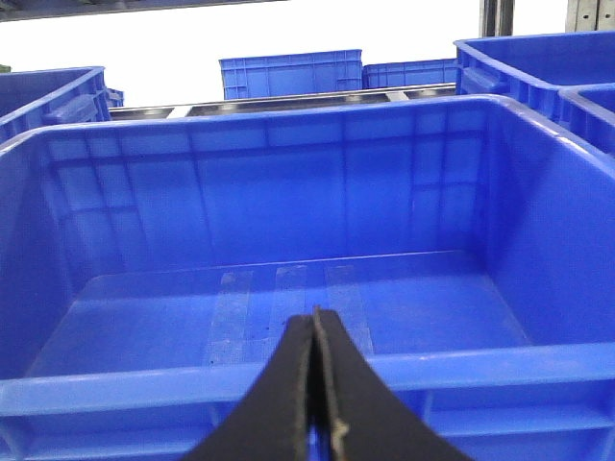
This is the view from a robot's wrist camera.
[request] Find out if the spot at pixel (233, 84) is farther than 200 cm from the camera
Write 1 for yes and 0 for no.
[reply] 0
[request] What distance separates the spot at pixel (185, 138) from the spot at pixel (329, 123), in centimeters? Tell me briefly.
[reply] roughly 12.5 cm
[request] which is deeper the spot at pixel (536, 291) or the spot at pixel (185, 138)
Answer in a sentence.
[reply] The spot at pixel (185, 138) is further.
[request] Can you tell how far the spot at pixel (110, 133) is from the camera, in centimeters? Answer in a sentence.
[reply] It's 40.9 cm away.
